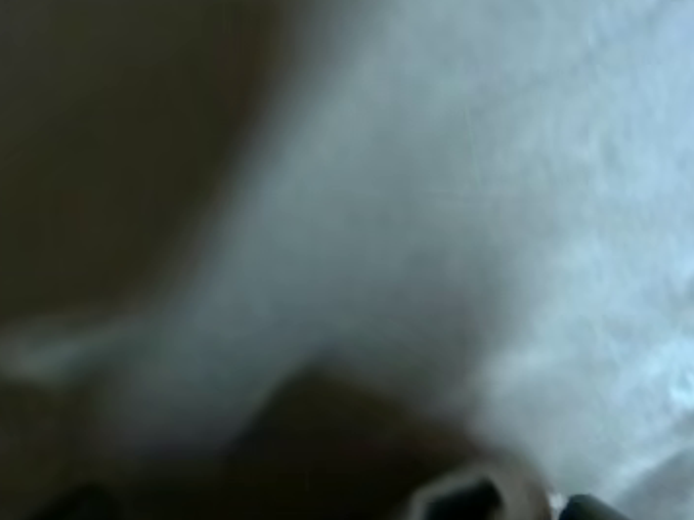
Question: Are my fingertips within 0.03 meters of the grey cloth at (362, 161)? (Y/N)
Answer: N

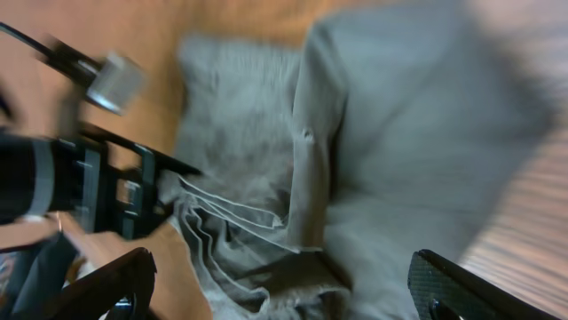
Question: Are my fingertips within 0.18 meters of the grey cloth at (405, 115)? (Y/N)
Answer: Y

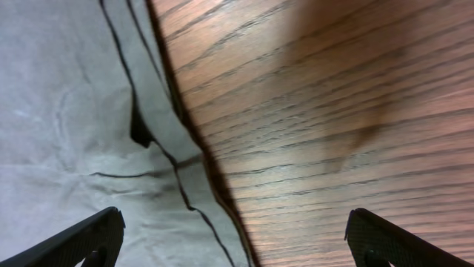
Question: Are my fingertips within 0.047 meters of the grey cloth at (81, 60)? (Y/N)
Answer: N

